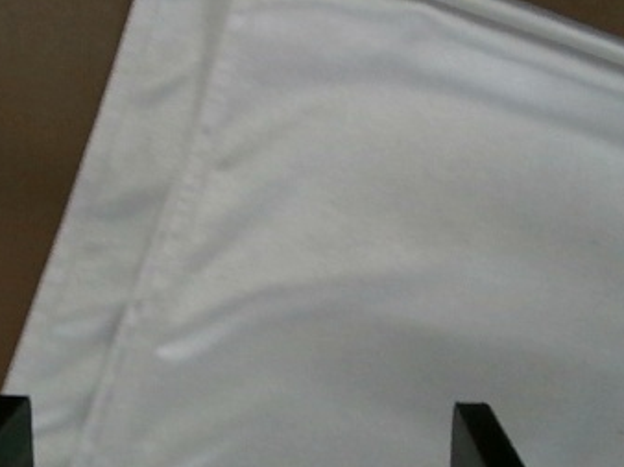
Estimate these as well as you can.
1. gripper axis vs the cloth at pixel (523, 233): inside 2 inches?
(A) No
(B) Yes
A
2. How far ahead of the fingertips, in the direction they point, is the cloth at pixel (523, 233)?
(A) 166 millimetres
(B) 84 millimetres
A
